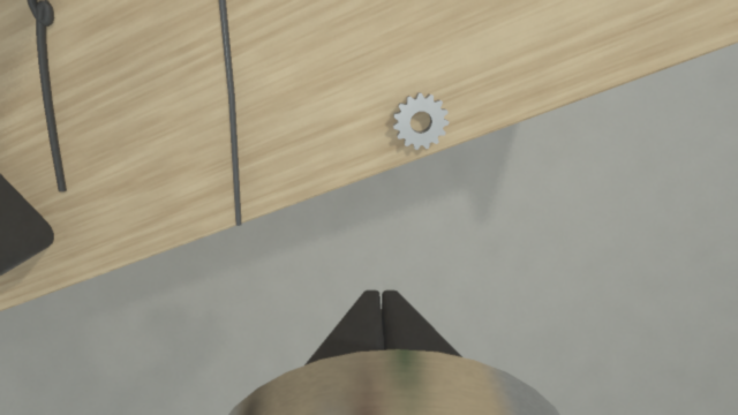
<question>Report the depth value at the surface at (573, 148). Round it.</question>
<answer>Looks like 4 feet.</answer>
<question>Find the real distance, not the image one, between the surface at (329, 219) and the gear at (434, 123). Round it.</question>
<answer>Straight line: 4 feet.</answer>
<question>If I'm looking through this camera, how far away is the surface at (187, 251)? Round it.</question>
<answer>5 feet from the camera.</answer>
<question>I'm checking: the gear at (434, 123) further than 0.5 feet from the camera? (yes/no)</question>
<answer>yes</answer>
